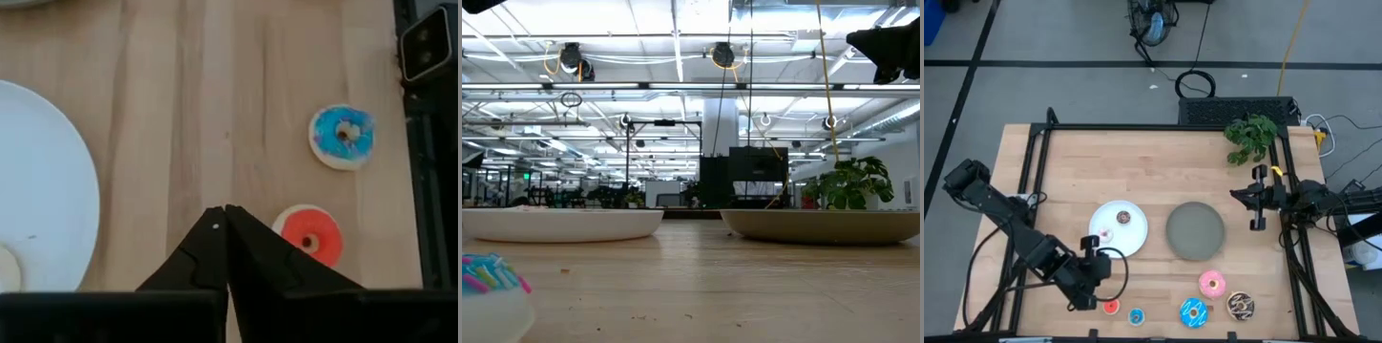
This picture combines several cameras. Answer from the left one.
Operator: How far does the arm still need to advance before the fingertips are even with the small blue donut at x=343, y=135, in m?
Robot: approx. 0.149 m
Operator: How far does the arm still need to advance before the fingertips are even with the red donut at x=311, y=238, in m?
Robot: approx. 0.115 m
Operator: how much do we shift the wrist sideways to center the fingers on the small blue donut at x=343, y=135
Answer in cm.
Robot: right by 10.4 cm
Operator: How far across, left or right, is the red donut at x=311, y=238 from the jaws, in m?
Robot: right by 0.077 m
